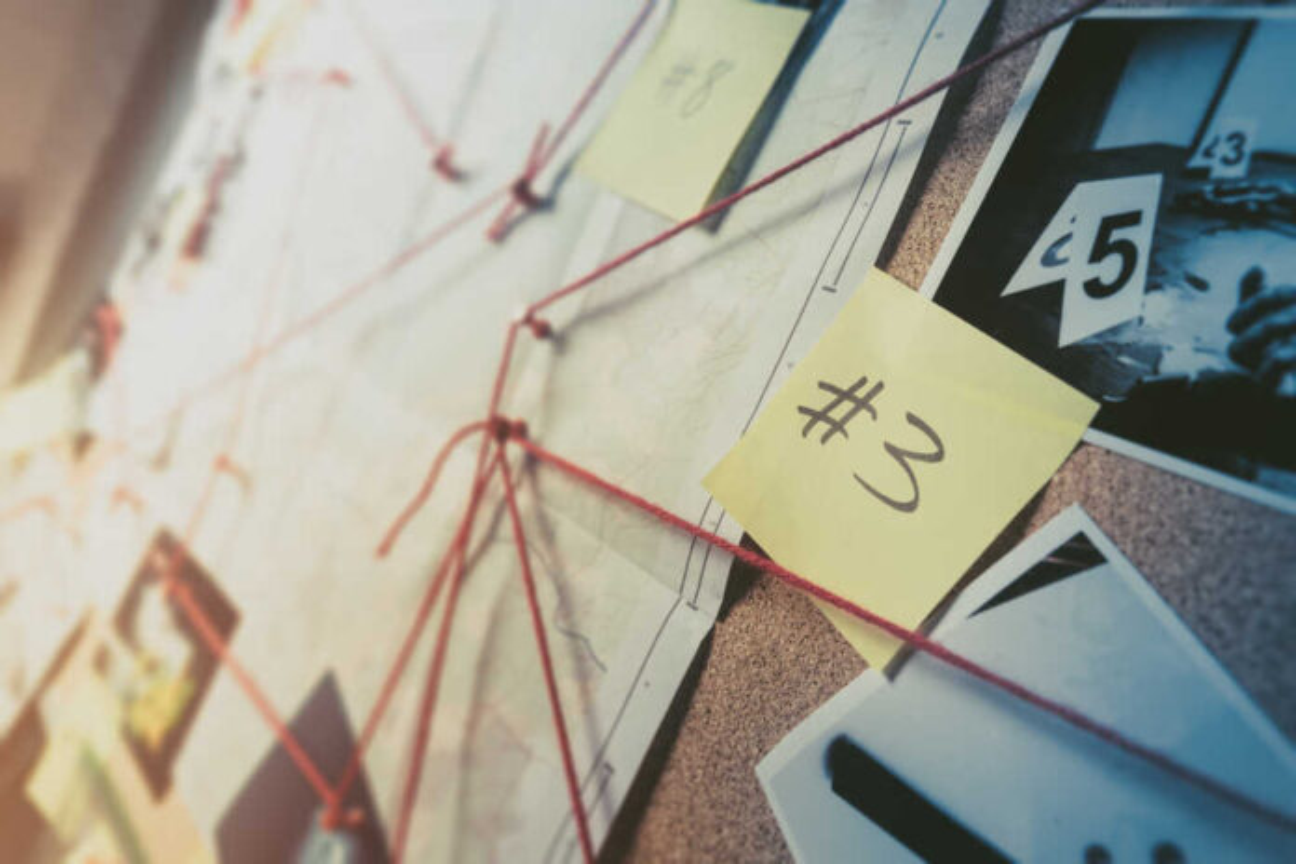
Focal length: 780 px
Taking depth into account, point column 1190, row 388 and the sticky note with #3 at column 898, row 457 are 0.056 m apart.
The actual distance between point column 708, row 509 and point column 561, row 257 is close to 0.098 m.
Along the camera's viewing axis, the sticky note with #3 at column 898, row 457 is 0.173 m out.
